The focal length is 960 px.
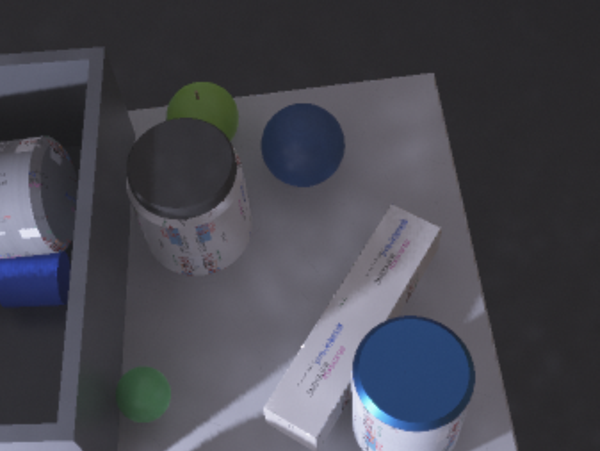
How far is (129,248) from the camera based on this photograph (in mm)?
771

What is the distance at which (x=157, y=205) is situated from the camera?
2.189 feet

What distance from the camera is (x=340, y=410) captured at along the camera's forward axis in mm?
694

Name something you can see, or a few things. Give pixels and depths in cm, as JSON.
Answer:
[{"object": "can", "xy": [410, 393], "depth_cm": 59.3}, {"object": "ball", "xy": [143, 394], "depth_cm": 67.3}]

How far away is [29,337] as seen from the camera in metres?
0.735

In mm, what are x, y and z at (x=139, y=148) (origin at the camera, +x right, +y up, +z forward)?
(-116, 55, 690)

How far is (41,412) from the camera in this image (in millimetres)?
707

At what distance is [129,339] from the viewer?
73.4cm

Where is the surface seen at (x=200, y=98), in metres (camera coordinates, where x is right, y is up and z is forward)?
(-0.080, 0.102, 0.768)

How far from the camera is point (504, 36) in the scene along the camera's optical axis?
1.701 metres

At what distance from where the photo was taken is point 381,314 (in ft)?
2.285

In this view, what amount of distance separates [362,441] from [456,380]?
0.103m
